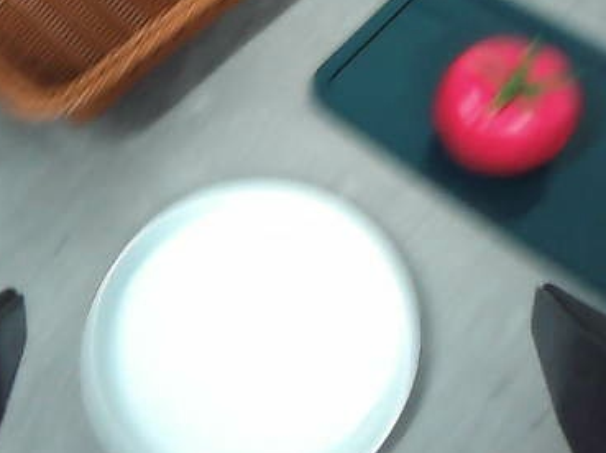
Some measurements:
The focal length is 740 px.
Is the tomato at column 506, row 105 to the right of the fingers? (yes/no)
yes
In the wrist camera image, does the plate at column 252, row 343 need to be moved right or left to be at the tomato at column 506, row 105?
right
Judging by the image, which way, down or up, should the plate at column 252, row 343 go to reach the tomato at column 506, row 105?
up
